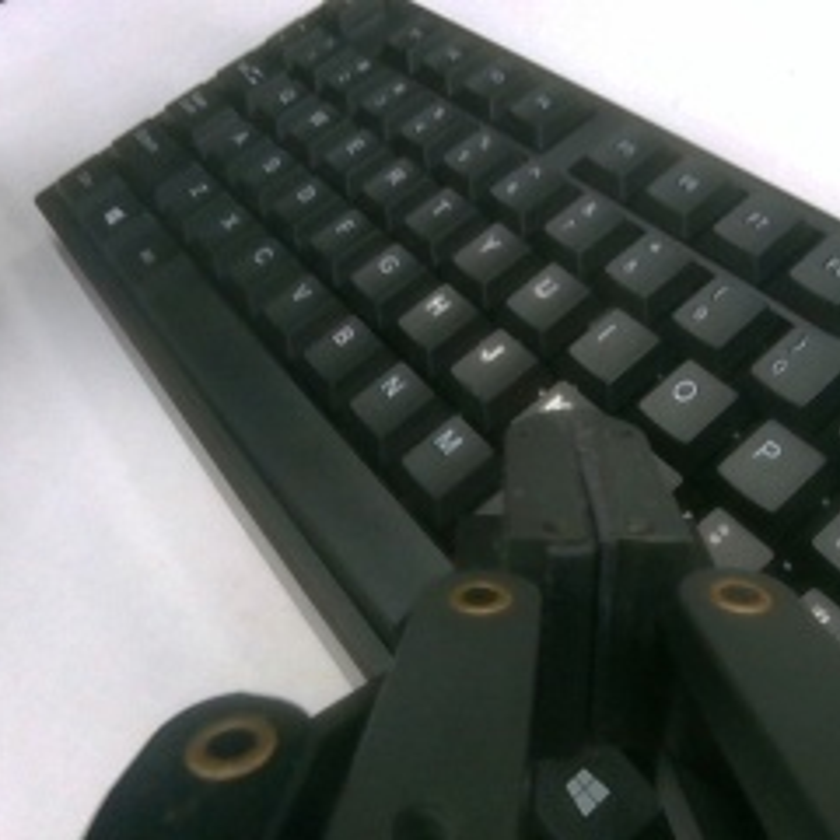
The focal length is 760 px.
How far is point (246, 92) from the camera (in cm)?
22.4
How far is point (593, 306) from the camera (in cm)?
15.4
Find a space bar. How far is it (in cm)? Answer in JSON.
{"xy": [372, 547], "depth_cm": 13.7}
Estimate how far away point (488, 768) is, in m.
0.050
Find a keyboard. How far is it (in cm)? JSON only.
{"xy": [400, 246], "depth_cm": 17.3}
